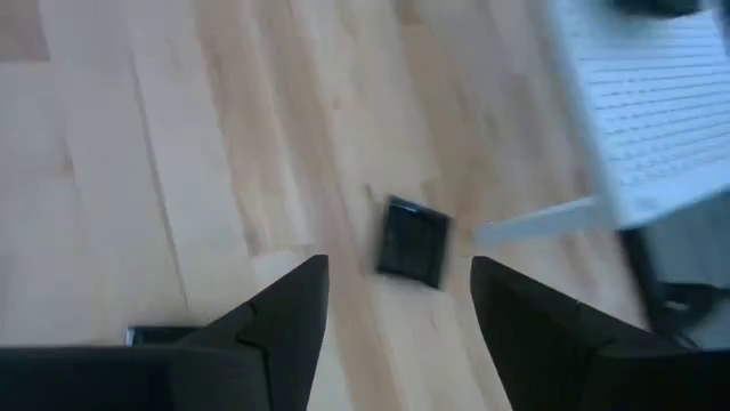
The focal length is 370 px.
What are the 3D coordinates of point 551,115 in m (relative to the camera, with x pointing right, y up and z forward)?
(0.208, 0.102, 0.414)

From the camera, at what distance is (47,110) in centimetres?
22.3

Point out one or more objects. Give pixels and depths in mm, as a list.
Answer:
- square plate (413, 242): 300 mm

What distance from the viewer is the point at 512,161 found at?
14.82 inches

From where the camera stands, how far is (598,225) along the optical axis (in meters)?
0.227

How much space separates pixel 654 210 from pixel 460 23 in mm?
259

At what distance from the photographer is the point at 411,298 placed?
0.990ft

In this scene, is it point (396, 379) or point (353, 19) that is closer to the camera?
point (396, 379)

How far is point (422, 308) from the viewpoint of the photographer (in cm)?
30.4

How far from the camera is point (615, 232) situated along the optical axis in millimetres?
424

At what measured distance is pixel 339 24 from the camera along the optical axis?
320mm

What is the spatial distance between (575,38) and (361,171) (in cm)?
17.0

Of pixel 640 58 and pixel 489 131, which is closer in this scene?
pixel 640 58

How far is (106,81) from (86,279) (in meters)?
0.126

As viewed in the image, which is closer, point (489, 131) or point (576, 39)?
point (576, 39)

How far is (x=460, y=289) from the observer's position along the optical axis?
1.059 ft

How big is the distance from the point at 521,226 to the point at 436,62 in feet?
0.587

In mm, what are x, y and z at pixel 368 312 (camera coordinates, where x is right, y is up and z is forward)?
(3, -80, 285)
